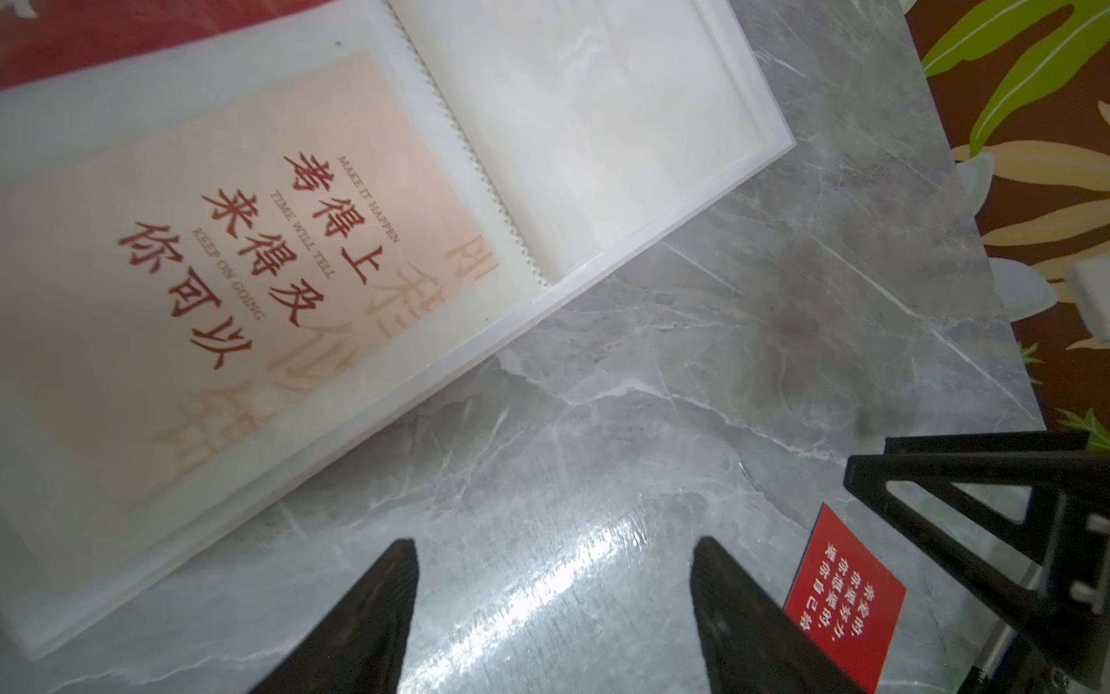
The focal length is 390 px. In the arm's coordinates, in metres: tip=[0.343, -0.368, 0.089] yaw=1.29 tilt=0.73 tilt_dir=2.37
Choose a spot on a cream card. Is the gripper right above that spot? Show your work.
Cream card: pixel (210, 270)
Where the gripper would land: (482, 499)
Gap right in the image ≈ -0.097 m
Gap up in the image ≈ 0.079 m
Image right, in the arm's axes = (cos(yaw), sin(yaw)) = (cos(1.29), sin(1.29)) = (0.277, 0.961)
Image up, in the arm's axes = (-sin(yaw), cos(yaw)) = (-0.961, 0.277)
Move = gap right · image right + gap up · image up = -0.097 · (0.277, 0.961) + 0.079 · (-0.961, 0.277) = (-0.103, -0.071) m
Target = tip + move = (0.343, -0.368) + (-0.103, -0.071) = (0.240, -0.439) m
Distance to move = √((-0.103)² + (-0.071)²) = 0.125 m
Lined up (within 0.02 m)? 0.125 ≥ 0.02, so no
